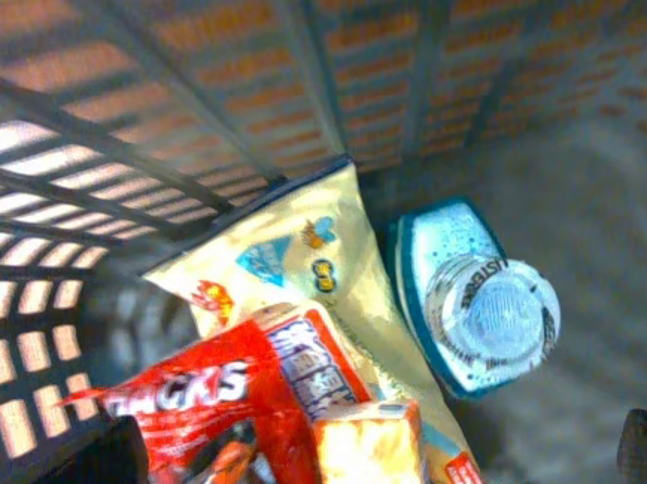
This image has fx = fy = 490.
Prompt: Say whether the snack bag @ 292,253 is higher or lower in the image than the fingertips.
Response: higher

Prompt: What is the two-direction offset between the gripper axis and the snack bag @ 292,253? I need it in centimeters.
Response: left by 5 centimetres; down by 3 centimetres

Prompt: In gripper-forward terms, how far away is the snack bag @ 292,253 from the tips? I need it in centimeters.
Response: about 15 centimetres

